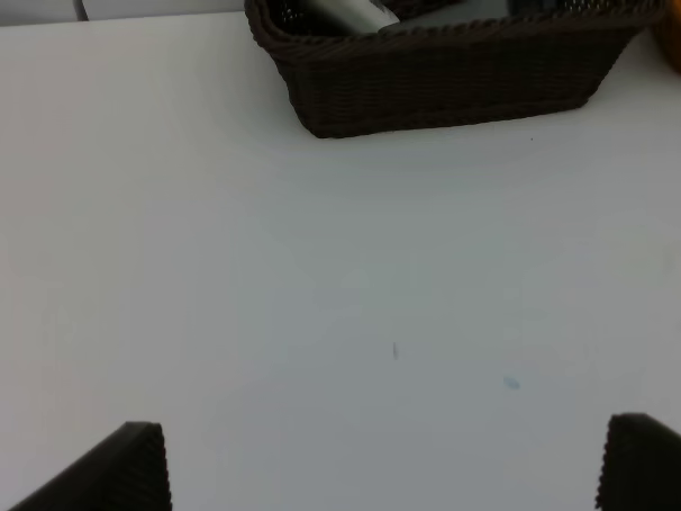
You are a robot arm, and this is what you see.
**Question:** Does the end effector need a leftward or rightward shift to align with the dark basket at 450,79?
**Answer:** right

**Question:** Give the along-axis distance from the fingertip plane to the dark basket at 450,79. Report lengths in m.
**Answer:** 0.42m

